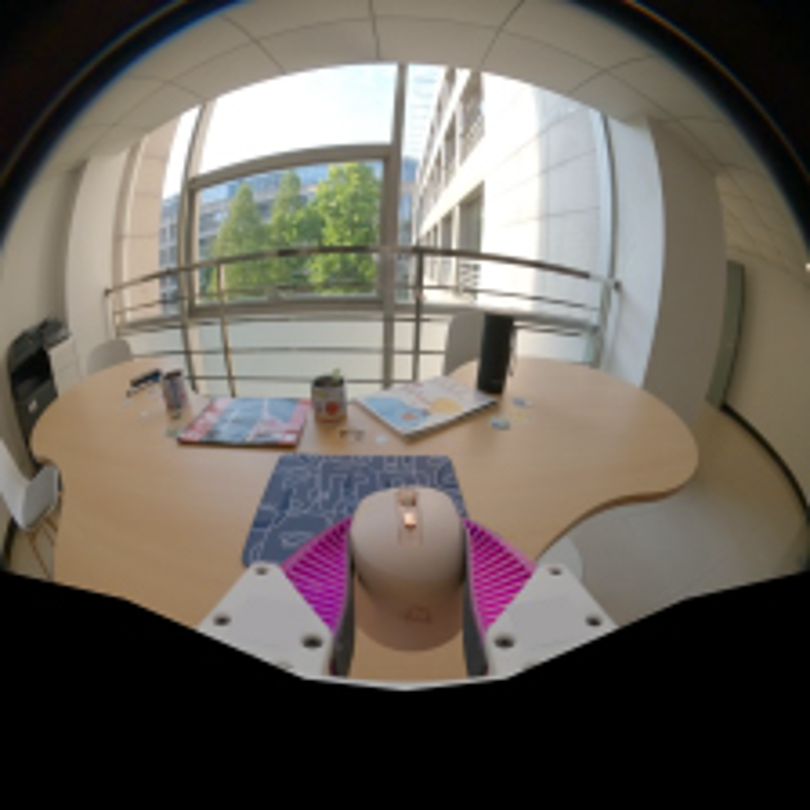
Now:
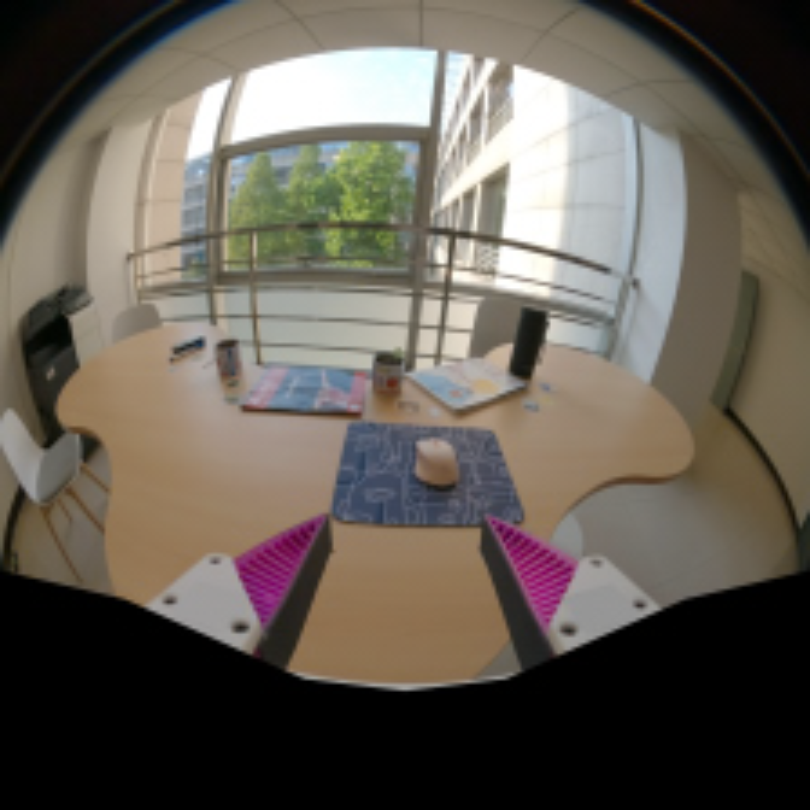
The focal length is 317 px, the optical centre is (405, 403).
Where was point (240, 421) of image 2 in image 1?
[176, 455]
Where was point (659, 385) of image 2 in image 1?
[653, 388]
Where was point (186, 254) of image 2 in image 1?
[163, 289]
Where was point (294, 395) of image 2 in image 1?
[231, 427]
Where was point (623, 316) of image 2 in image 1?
[608, 321]
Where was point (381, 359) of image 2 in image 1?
[320, 383]
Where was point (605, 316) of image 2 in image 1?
[589, 324]
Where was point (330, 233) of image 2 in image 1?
[298, 260]
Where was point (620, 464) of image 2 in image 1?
[610, 484]
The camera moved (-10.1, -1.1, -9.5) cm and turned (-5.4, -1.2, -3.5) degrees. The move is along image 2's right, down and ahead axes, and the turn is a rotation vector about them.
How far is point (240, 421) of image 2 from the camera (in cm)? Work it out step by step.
Same point in image 1: (176, 455)
Lens distortion: too large to triangulate
Depth by eye ≈ 60.8 cm
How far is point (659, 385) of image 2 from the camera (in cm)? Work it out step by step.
Same point in image 1: (653, 388)
Lens distortion: too large to triangulate
Depth by eye ≈ 159.0 cm
